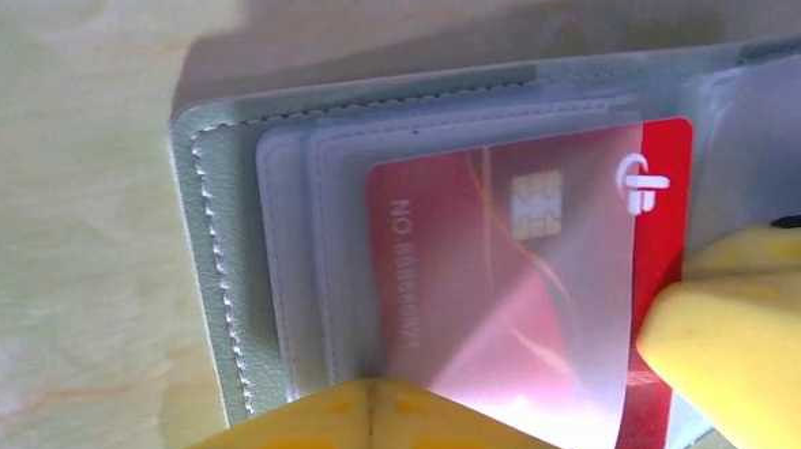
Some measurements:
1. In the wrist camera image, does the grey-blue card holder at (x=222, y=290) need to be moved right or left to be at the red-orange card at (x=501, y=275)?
right
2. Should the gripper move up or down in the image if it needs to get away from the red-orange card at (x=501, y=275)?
down
